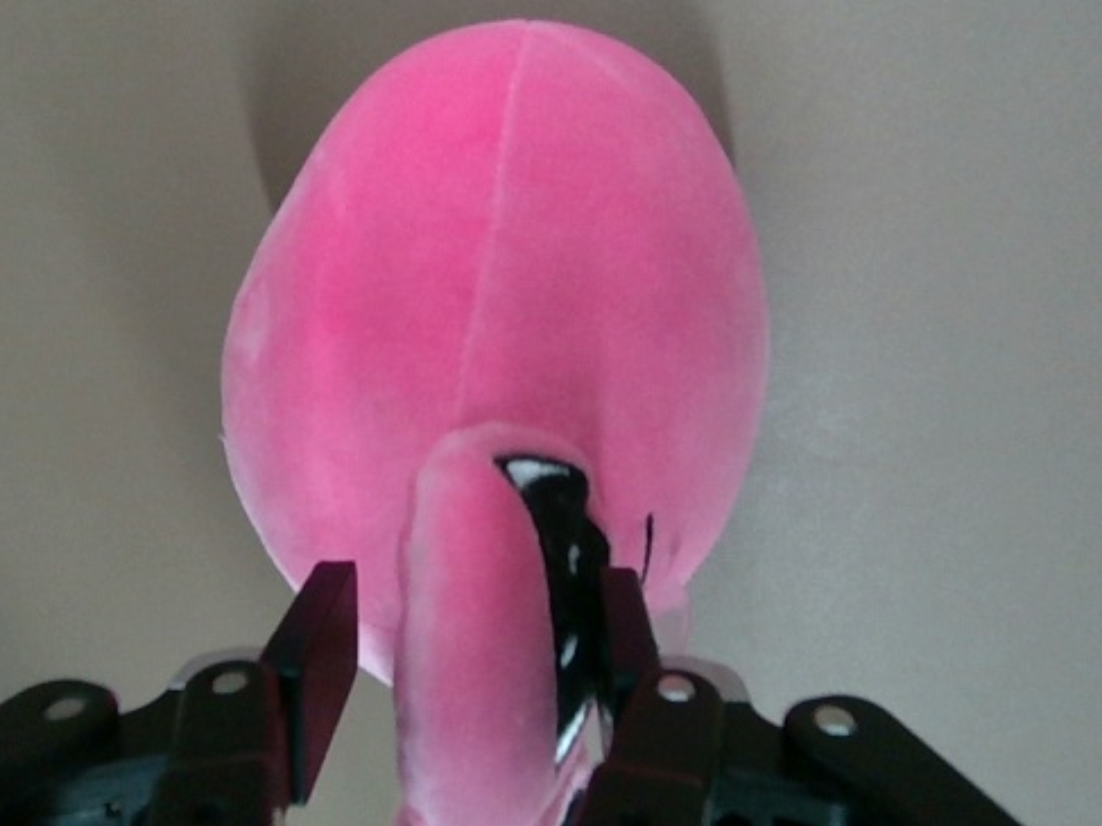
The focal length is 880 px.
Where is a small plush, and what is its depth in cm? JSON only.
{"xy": [498, 342], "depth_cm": 16.4}
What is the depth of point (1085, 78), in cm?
23.9
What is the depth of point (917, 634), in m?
0.338
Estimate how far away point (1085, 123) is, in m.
0.244
